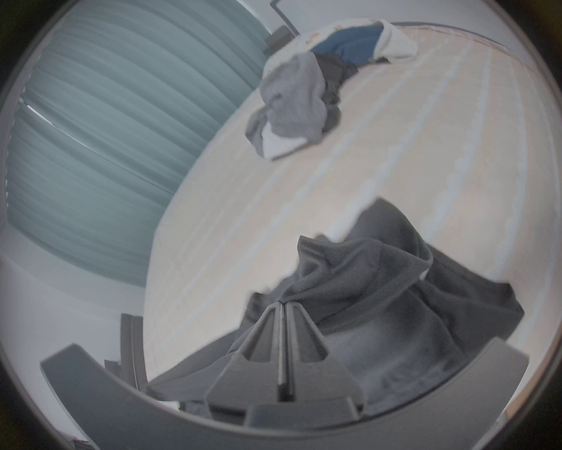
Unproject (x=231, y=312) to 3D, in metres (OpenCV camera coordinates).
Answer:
(-0.081, 0.142, 0.220)

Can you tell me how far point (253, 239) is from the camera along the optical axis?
0.246m

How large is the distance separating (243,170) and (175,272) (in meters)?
0.415

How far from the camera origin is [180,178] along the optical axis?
3.883 feet

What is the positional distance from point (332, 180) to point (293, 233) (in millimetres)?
88

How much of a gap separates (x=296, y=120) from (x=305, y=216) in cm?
14.8

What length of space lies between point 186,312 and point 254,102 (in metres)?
0.922

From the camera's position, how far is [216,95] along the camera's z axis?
91.6cm

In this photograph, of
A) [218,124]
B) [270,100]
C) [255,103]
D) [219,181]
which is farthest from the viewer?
[218,124]

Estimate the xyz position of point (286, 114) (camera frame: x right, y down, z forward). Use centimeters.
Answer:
(0.9, -17.0, 20.1)

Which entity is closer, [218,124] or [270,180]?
[270,180]

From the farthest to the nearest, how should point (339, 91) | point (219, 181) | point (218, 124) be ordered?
point (218, 124)
point (219, 181)
point (339, 91)

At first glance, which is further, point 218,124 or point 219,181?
point 218,124

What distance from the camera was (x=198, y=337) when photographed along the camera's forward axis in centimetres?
25.2

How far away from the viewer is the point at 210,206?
1.404 feet

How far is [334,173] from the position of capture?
0.194m

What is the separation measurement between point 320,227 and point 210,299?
254mm

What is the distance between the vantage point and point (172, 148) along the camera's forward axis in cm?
100.1

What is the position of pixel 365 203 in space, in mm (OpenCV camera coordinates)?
(95, -25, 155)

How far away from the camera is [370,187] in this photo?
15.7cm

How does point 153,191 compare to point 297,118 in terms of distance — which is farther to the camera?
point 153,191

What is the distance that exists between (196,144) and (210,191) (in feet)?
3.086

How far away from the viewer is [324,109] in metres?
0.198
